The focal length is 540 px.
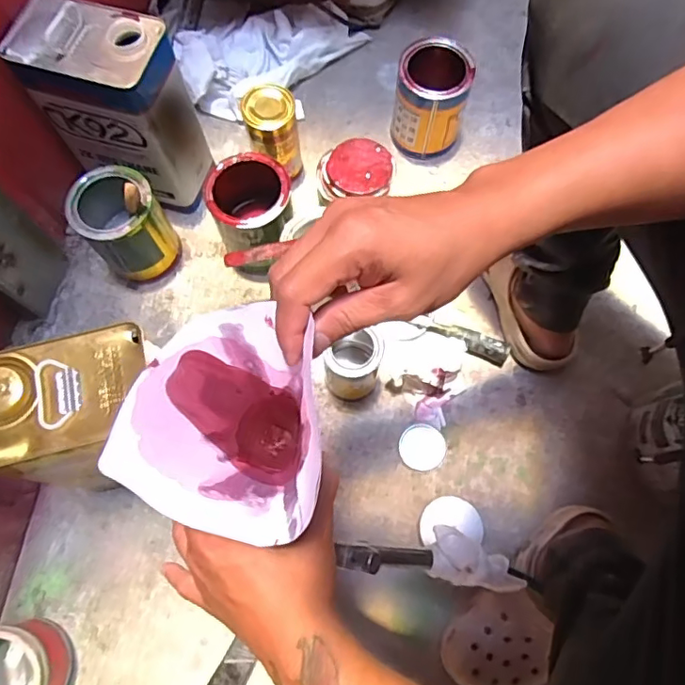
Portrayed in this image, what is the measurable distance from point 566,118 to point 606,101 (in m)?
0.031

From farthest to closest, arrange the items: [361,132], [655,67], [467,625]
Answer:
1. [361,132]
2. [467,625]
3. [655,67]

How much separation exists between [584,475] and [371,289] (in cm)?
53.6

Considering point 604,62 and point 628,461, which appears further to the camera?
point 628,461

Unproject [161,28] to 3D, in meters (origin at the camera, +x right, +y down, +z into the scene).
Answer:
(-0.204, -0.354, 0.605)

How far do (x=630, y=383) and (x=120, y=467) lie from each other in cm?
67.6

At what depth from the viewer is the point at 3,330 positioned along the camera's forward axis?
720mm

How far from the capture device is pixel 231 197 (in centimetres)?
72.8

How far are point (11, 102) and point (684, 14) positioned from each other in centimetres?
71.4

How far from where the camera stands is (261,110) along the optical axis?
2.314 ft

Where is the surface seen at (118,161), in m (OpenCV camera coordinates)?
(-0.297, -0.240, 0.712)

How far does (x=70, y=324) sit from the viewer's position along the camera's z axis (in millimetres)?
767

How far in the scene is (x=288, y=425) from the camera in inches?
13.51

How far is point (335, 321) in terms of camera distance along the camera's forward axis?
0.940 feet

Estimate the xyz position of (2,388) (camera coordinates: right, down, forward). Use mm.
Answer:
(-300, 40, 474)

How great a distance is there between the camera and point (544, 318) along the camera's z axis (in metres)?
0.644

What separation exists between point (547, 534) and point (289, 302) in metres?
0.500

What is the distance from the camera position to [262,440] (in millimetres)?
341

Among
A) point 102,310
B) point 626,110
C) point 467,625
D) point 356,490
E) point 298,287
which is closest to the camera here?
point 298,287

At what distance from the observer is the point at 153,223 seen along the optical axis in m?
0.689

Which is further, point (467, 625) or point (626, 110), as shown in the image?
point (467, 625)

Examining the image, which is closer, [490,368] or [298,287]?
[298,287]

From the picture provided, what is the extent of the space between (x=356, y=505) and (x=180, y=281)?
15.79 inches
